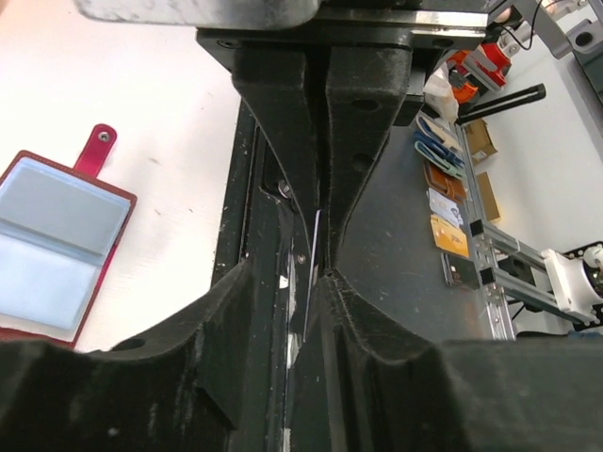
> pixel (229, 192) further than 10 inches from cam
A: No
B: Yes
B: Yes
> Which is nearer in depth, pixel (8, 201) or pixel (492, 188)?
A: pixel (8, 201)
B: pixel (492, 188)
A: pixel (8, 201)
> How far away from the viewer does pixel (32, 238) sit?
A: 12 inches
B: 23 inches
A: 12 inches
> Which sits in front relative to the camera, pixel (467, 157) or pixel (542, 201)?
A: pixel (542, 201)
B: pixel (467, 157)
B: pixel (467, 157)
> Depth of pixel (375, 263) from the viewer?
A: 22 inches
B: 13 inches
A: 22 inches
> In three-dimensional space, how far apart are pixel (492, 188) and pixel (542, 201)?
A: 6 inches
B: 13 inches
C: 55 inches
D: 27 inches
B: 13 inches
